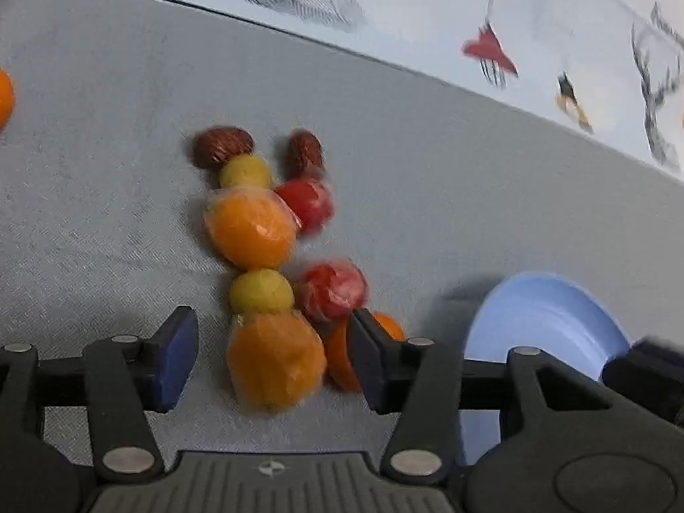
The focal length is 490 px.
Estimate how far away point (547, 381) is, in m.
0.081
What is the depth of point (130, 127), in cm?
25.3
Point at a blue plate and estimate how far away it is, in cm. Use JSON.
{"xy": [543, 311], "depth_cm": 27.6}
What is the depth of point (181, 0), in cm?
33.2
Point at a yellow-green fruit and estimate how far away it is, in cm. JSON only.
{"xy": [262, 289], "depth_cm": 20.3}
